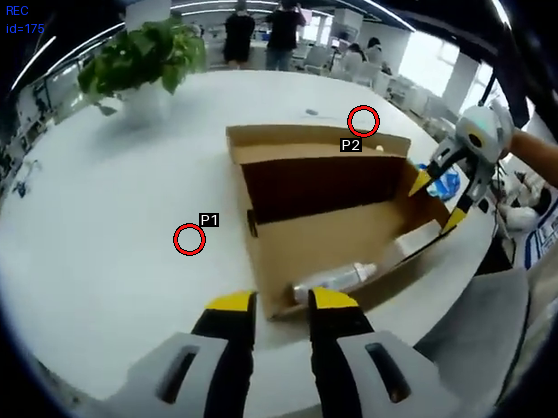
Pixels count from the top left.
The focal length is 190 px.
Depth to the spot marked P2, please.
555 mm.
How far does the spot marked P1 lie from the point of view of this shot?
230 mm.
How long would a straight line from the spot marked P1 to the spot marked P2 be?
622 mm.
